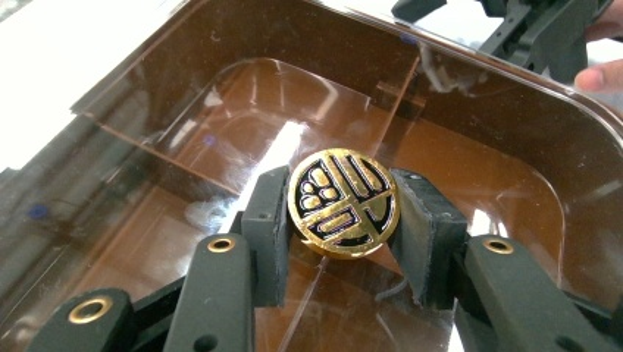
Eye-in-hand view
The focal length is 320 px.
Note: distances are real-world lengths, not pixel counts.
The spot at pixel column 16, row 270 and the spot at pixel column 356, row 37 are 21.2 centimeters apart.
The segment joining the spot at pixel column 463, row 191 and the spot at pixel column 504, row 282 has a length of 15.0 centimeters.
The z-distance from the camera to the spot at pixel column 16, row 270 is 14.6 centimeters.
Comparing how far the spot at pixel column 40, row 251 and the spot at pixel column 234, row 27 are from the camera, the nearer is the spot at pixel column 40, row 251.
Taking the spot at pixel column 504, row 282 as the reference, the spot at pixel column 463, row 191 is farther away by 13.8 centimeters.
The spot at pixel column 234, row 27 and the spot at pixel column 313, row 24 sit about 5.3 centimeters from each other.
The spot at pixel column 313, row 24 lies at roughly 19.8 centimeters from the camera.
